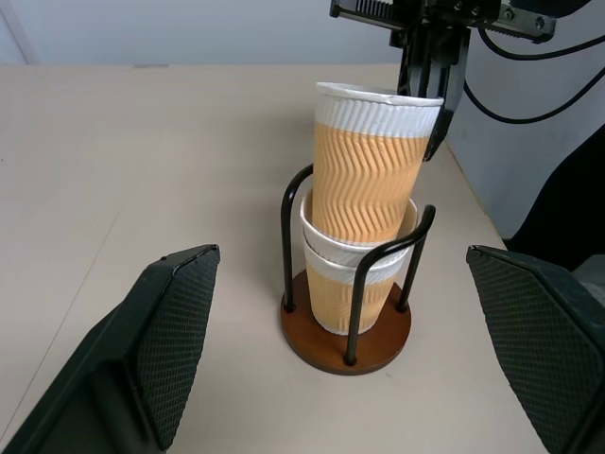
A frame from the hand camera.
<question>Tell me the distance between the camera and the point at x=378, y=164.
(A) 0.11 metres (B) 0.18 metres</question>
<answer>B</answer>
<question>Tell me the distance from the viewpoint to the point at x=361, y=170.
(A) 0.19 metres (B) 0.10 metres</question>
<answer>A</answer>
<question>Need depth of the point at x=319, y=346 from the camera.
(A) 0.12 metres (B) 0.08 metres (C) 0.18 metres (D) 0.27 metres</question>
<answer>D</answer>
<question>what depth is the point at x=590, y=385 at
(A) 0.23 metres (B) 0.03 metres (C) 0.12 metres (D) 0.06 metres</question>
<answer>D</answer>
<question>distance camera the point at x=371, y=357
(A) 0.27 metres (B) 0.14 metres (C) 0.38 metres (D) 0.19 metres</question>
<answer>A</answer>
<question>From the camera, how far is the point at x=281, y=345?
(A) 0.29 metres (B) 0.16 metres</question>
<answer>A</answer>
